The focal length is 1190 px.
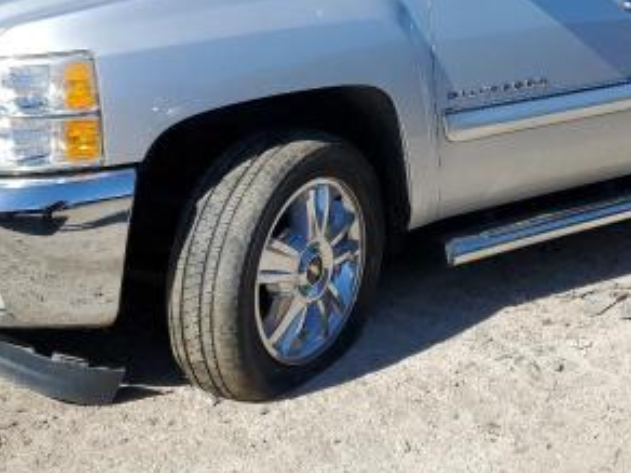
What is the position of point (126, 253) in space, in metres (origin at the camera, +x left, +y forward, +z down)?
(0.53, 3.44, 0.04)

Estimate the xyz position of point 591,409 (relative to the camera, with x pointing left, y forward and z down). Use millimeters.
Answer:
(-858, 3693, 539)

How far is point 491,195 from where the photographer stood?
13.6ft

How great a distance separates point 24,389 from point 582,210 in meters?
2.03

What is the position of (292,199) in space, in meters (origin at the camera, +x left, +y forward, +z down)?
(0.07, 3.57, -0.11)

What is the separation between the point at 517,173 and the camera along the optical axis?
4155mm

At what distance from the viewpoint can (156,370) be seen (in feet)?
12.9

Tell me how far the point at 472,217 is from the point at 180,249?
1.45 metres

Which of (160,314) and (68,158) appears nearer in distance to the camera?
(68,158)

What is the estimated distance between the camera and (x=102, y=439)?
3534mm

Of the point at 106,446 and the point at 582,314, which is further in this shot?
the point at 582,314

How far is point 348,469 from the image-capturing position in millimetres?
3372

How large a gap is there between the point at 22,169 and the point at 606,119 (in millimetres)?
2135

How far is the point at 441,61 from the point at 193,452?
1423 mm

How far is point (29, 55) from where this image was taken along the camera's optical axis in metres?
3.19

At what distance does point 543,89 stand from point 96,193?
1.64 meters

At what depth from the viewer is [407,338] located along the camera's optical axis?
417 cm

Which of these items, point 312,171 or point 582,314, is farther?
point 582,314

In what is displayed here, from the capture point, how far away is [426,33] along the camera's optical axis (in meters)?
3.76

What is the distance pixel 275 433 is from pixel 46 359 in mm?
681

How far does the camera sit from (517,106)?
13.2 ft
